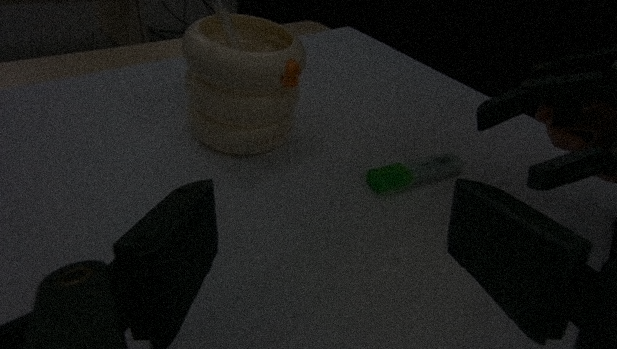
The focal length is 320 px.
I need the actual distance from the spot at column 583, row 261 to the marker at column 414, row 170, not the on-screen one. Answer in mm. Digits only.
249
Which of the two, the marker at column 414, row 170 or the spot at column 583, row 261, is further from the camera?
marker at column 414, row 170
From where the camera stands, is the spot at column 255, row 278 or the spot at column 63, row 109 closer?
spot at column 255, row 278
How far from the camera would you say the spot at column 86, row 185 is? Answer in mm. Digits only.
240
